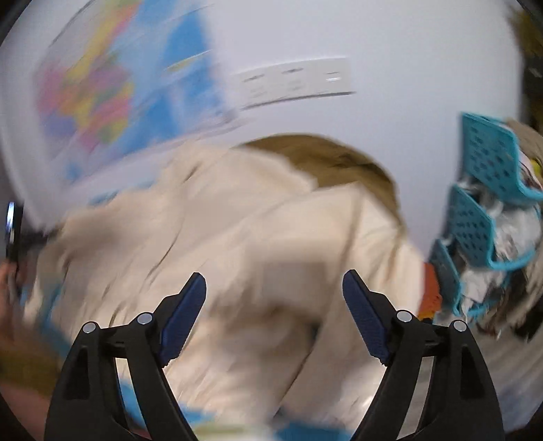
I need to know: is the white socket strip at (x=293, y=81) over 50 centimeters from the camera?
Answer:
no
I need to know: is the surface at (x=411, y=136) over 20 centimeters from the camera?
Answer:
yes
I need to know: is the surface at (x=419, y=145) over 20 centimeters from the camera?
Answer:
yes
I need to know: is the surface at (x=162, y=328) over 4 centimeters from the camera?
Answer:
yes
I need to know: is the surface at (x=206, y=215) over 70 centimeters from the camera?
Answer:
no
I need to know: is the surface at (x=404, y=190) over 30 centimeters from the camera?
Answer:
yes
